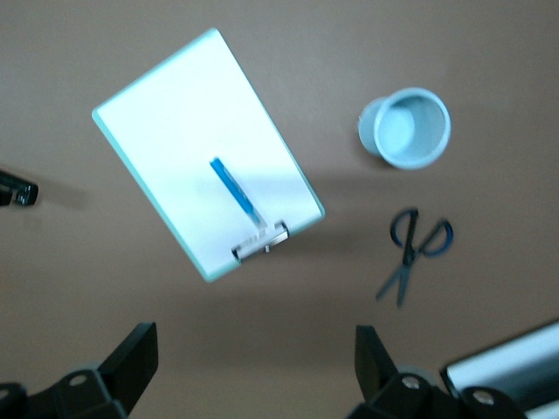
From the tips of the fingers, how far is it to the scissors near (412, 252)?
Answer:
Around 16.8 inches.
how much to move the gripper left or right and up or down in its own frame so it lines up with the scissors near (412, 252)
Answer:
Right by 8.7 inches / down by 1.9 inches.
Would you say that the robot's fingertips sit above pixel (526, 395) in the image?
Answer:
Yes.
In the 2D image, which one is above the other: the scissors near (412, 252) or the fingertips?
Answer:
The scissors near (412, 252).
